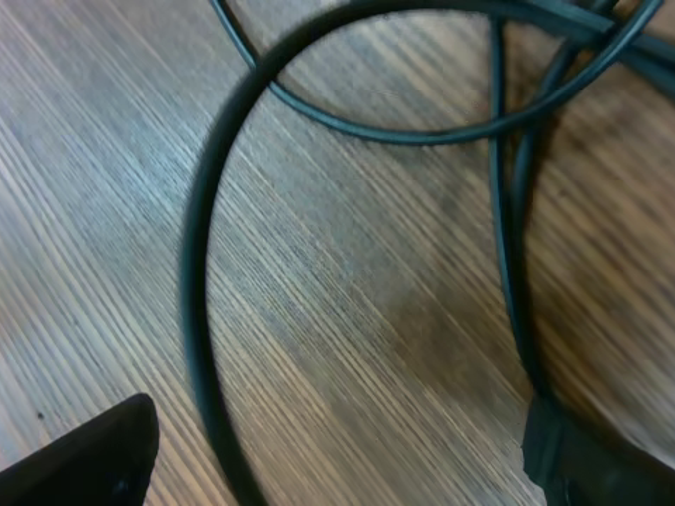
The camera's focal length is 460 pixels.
The distance from the camera to pixel x=377, y=94 is 114 mm.
Along the camera's viewing axis, pixel x=436, y=472 is 121 mm out.
The distance of pixel x=436, y=472 from pixel x=234, y=26 is about 135 mm.
The distance from pixel x=343, y=186 to pixel x=454, y=363 is 54 mm.
The depth of pixel x=234, y=26 is 129 mm.
From where the picture was taken, pixel x=343, y=186 is about 122 mm away.
